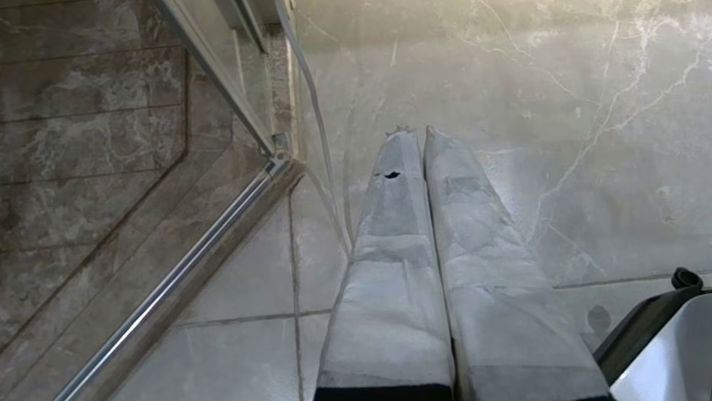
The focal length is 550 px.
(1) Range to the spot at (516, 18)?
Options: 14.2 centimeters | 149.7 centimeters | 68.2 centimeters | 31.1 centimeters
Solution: 68.2 centimeters
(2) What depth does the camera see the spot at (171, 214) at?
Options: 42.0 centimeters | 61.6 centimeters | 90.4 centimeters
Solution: 61.6 centimeters
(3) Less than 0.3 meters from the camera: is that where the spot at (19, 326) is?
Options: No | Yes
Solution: No
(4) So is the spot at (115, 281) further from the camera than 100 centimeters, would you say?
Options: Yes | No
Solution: No
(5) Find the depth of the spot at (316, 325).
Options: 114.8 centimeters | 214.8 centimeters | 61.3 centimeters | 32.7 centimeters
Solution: 61.3 centimeters
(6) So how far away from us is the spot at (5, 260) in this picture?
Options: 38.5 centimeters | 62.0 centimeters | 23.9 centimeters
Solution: 62.0 centimeters
